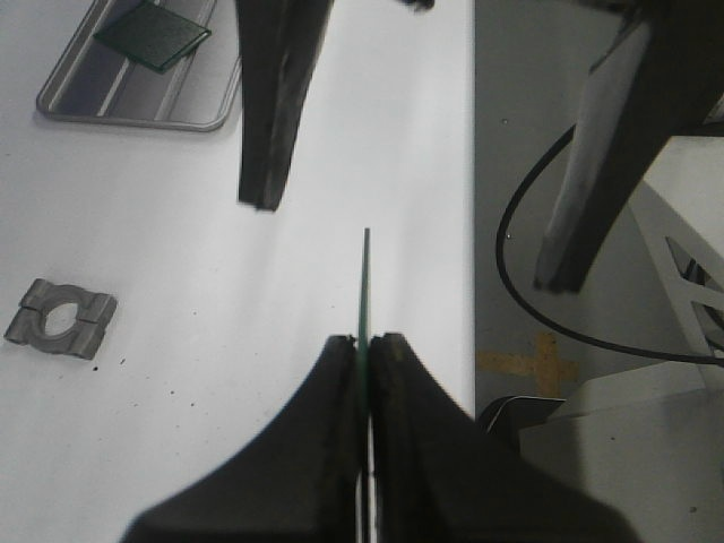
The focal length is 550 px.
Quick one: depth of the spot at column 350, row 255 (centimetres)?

35.6 centimetres

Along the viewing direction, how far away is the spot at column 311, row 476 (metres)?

0.067 metres

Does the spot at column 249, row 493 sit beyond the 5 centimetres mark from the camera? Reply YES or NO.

YES

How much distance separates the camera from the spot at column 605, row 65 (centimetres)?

14.9 centimetres

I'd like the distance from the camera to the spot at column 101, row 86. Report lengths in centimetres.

43.6 centimetres

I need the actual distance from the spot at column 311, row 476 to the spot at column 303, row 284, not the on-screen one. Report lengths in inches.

11.0 inches

